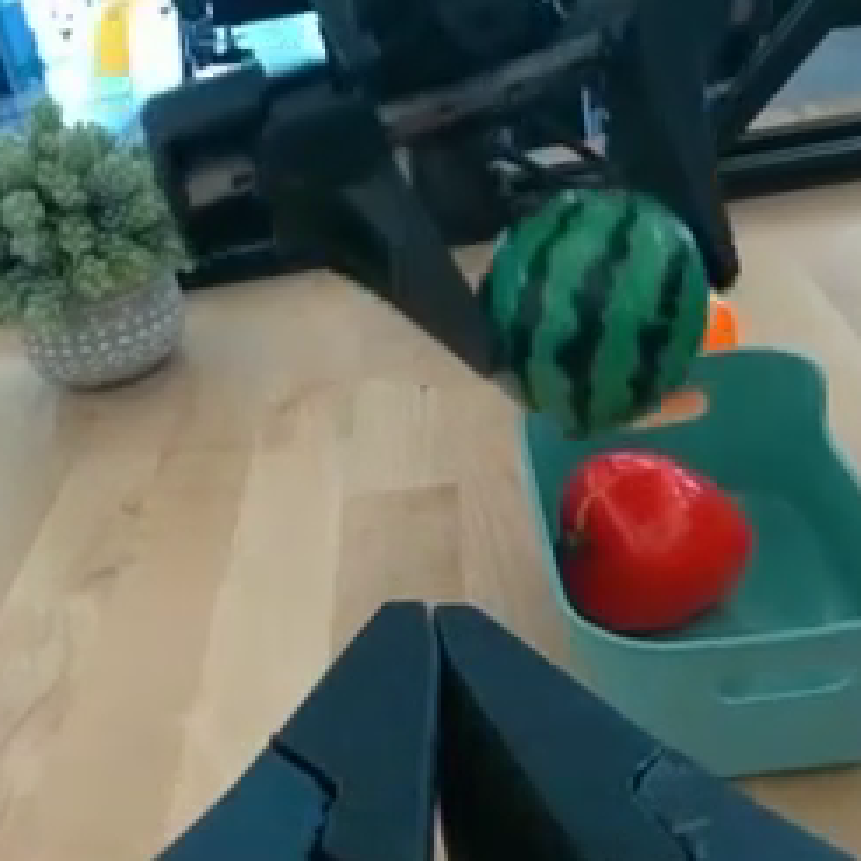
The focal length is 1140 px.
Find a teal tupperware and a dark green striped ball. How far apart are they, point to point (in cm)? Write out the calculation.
Teal tupperware: pixel (782, 687), depth ≈ 28.7 cm
Dark green striped ball: pixel (593, 285), depth ≈ 26.4 cm
Difference in the image plane ≈ 11.2 cm
Depth difference = 28.7 − 26.4 = 2.3 cm
Total distance = √(difference in the image plane² + depth difference²) = √(11.2² + 2.3²) = 11.4 cm
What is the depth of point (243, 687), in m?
0.39
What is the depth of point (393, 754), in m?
0.07
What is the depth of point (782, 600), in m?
0.37
